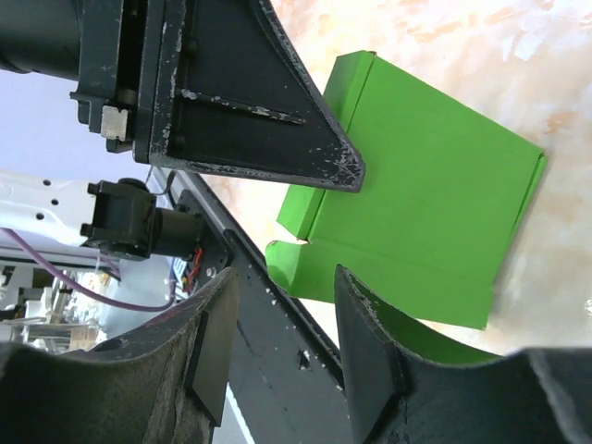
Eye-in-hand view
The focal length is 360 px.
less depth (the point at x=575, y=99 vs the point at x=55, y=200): point at x=575, y=99
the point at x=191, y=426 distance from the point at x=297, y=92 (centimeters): 10.9
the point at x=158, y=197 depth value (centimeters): 66.6
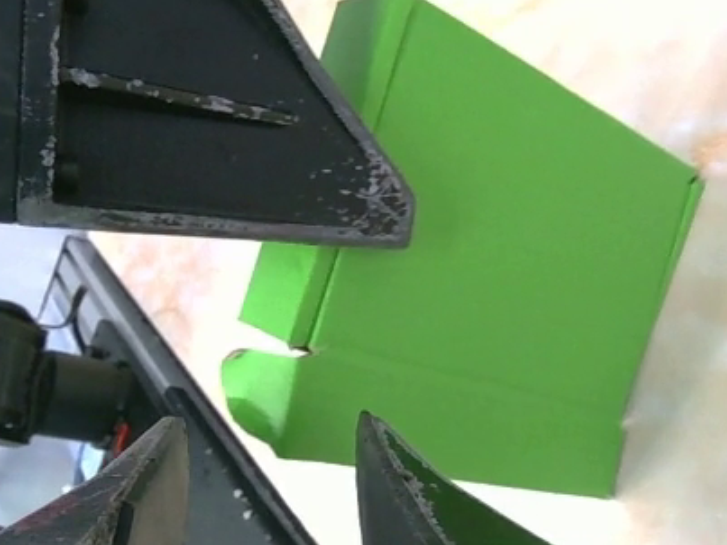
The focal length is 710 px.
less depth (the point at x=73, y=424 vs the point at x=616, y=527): point at x=616, y=527
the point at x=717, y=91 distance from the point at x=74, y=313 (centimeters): 58.6
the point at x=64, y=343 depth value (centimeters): 67.5
